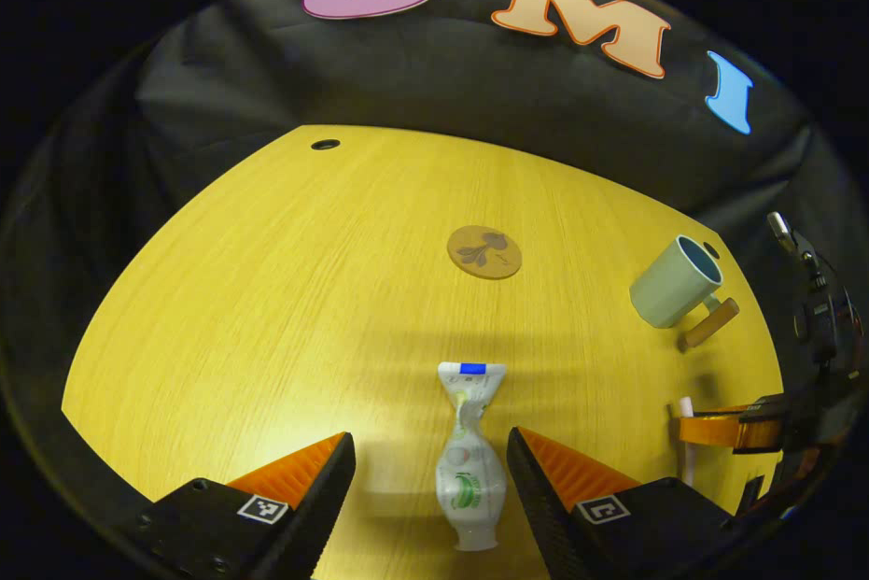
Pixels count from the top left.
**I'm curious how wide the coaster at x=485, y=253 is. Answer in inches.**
~3.2 inches.

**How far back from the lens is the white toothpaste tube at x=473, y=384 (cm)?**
~19.7 centimetres.

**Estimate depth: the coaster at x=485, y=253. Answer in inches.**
~11.8 inches.

